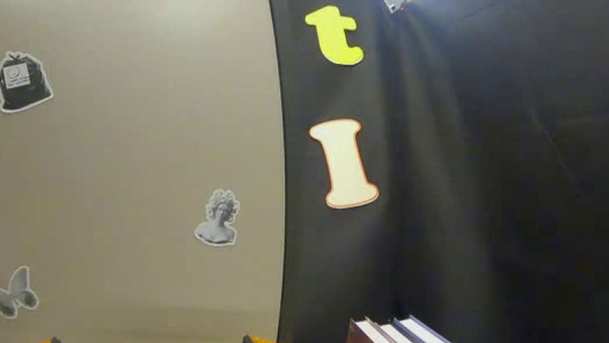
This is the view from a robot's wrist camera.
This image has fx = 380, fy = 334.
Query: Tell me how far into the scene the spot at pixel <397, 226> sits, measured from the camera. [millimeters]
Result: 1048 millimeters
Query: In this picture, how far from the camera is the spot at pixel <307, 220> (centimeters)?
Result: 96.9 centimeters
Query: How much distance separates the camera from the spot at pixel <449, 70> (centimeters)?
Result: 102.6 centimeters
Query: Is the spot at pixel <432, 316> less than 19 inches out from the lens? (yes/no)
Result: no
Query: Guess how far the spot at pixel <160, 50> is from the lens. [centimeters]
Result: 26.3 centimeters
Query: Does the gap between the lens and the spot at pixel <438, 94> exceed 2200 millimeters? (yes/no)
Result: no
